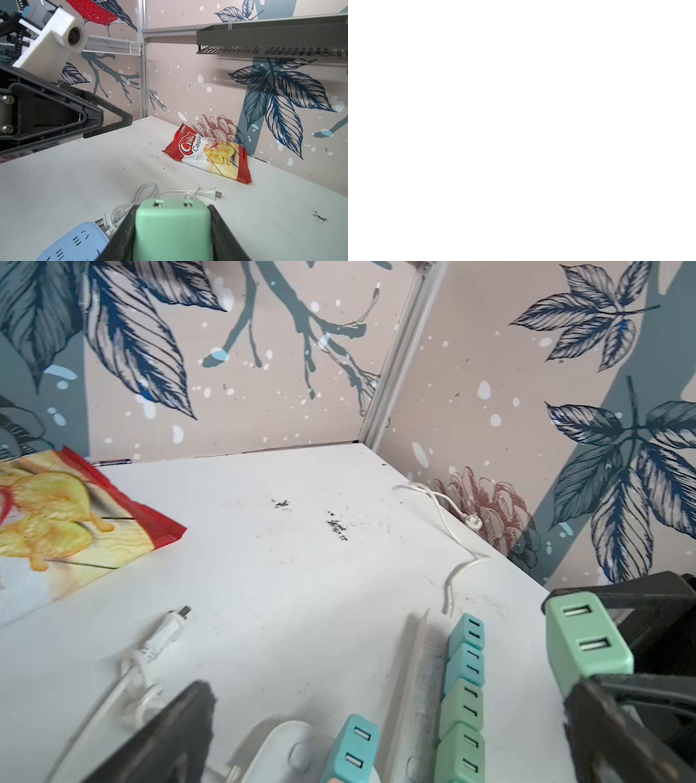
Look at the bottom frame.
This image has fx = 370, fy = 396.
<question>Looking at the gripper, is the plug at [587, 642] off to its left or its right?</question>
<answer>right</answer>
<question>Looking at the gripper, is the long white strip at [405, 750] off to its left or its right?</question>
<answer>right</answer>
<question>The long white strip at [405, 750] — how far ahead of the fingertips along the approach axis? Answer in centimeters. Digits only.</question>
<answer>12.2</answer>
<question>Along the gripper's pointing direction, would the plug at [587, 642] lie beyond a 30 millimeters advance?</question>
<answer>Yes</answer>
